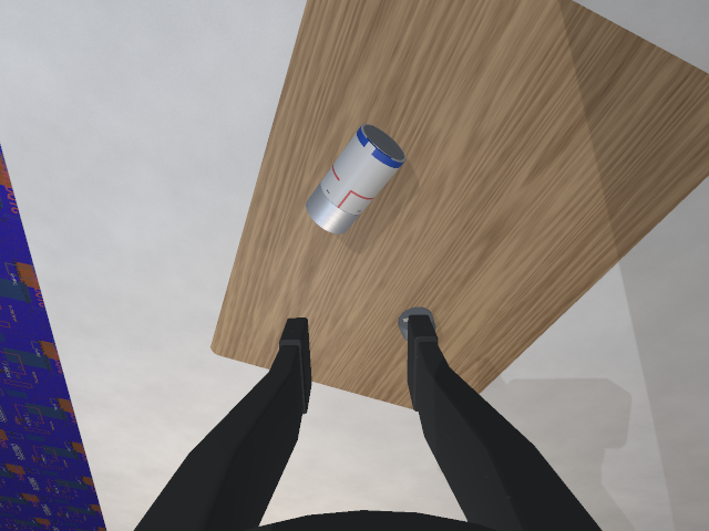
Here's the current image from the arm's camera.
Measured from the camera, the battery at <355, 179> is 19.2 centimetres away.
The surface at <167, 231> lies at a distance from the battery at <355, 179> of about 12.8 centimetres.
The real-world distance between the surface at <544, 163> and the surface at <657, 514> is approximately 47.7 centimetres.
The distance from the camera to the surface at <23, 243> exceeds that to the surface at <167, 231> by 81.9 centimetres.
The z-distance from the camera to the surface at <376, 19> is 17.3 centimetres.
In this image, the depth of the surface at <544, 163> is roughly 20.9 centimetres.
